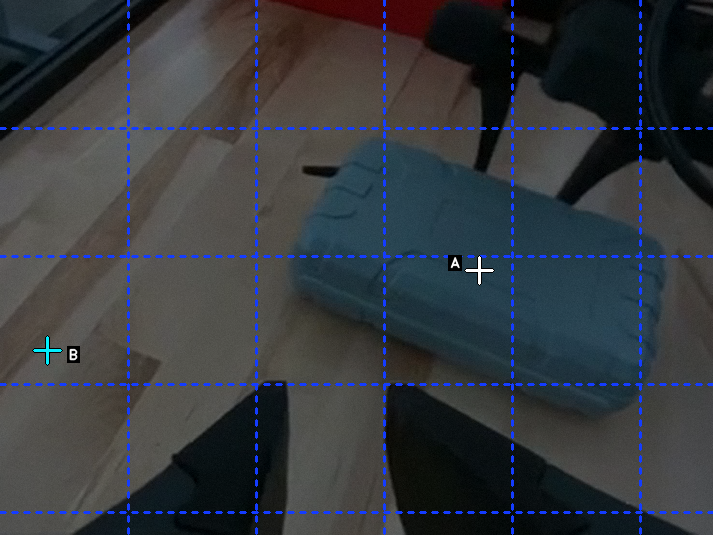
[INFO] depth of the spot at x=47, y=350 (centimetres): 32.5
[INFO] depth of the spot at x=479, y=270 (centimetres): 33.6
